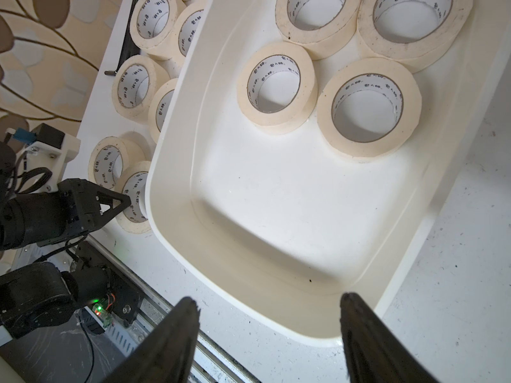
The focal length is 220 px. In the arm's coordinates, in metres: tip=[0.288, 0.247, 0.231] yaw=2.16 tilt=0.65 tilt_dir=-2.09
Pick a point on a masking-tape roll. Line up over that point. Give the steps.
Masking-tape roll: pixel (378, 75)
Going straight down, the gripper lands at: (318, 245)
Offset right in the image ≈ 0.078 m
Offset up in the image ≈ 0.197 m
Image right, in the arm's axes = (cos(yaw), sin(yaw)) = (cos(2.16), sin(2.16)) = (-0.556, 0.831)
Image up, in the arm's axes = (-sin(yaw), cos(yaw)) = (-0.831, -0.556)
Move = offset right * image right + offset up * image up = 0.078 * (-0.556, 0.831) + 0.197 * (-0.831, -0.556) = (-0.207, -0.045) m
New position = tip + move = (0.288, 0.247) + (-0.207, -0.045) = (0.081, 0.202) m
Length of the move = sqrt((-0.207)^2 + (-0.045)^2) = 0.212 m
Lined up before the move (within 0.02 m)? 0.212 >= 0.02, so no
